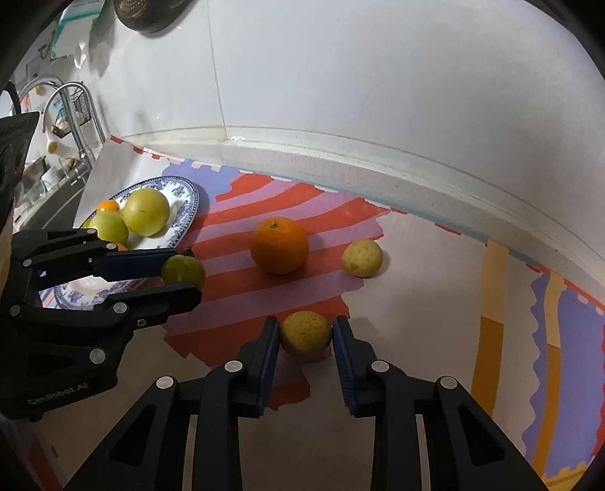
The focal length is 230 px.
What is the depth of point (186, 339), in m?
0.136
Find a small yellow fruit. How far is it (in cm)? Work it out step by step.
Position in the image: (362, 258)
Opposite edges: (341, 258), (382, 258)
Size in pixels = 382 - 341 = 41 px
Physical size: about 2.9 cm
Distance = focal length * physical size / size in pixels = 230 * 2.9 / 41 = 16.3 cm
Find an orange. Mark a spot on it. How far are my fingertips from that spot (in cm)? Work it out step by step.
Where the fingertips would meet: at (308, 324), depth: about 12.9 cm
Orange: at (280, 243), depth: about 15.1 cm
Forward = object depth - fingertip depth = 15.1 - 12.9 = 2.2 cm
Right of the fingertips: about -1.8 cm
Down from the fingertips: about -4.7 cm
Total distance = sqrt(forward^2 + right^2 + down^2) = sqrt(2.2^2 + (-1.8)^2 + (-4.7)^2) = 5.5 cm
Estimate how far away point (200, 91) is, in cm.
21.6
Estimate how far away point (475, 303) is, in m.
0.143
